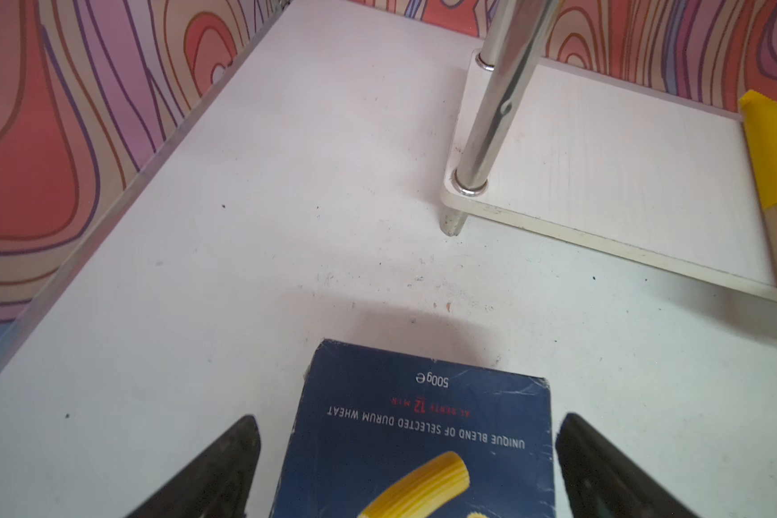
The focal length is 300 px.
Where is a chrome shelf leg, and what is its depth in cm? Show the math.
Pixel: (490, 116)
Endpoints: (487, 86), (521, 98)
Size in pixels = sqrt((521 - 487)^2 + (98 - 86)^2) = 36 px
True size: about 2.1 cm
Depth = focal length * true size / size in pixels = 300 * 2.1 / 36 = 17.5 cm
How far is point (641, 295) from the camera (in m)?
0.297
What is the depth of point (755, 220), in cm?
26.8
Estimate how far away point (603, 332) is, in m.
0.276
